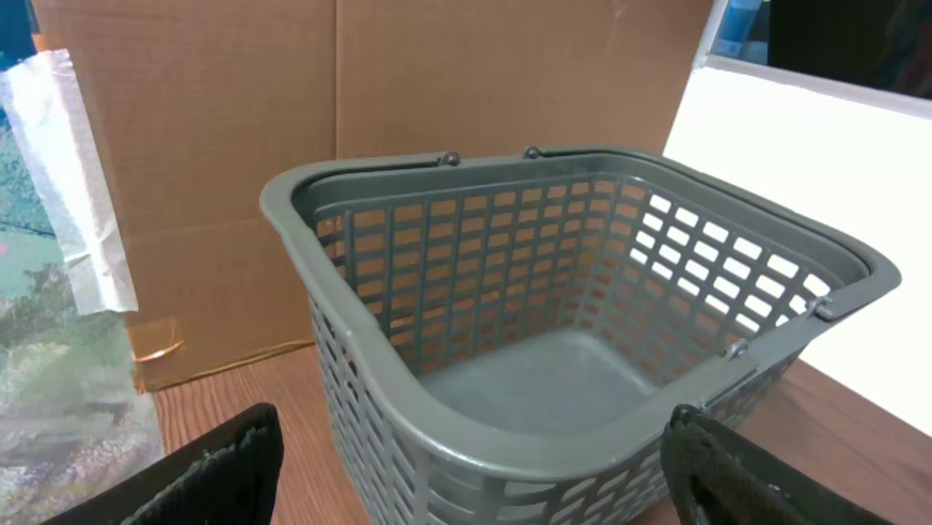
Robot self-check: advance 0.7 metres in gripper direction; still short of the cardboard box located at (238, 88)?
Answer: Nope.
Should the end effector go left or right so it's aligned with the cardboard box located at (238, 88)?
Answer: Left.
